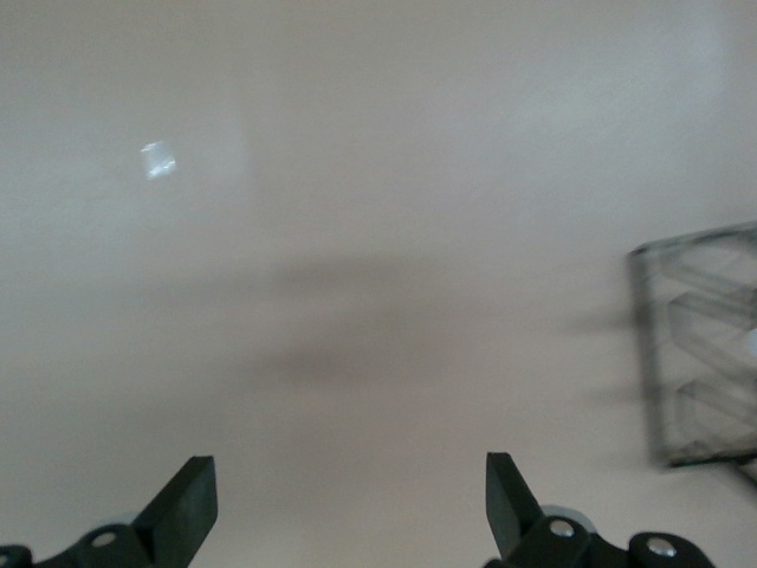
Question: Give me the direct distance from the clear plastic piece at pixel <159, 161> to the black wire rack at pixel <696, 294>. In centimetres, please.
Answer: 53.0 cm or so.

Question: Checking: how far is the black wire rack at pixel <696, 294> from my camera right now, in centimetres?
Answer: I'd estimate 42.7 cm.

